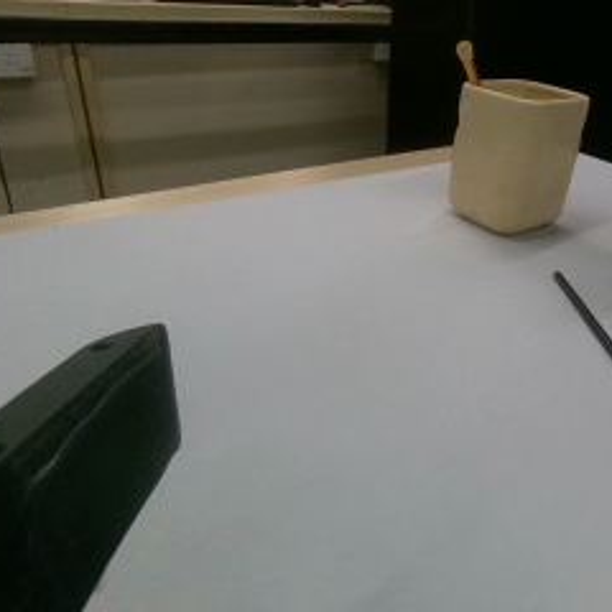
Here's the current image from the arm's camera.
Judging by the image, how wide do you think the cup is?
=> 98 mm
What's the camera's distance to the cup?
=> 408 mm
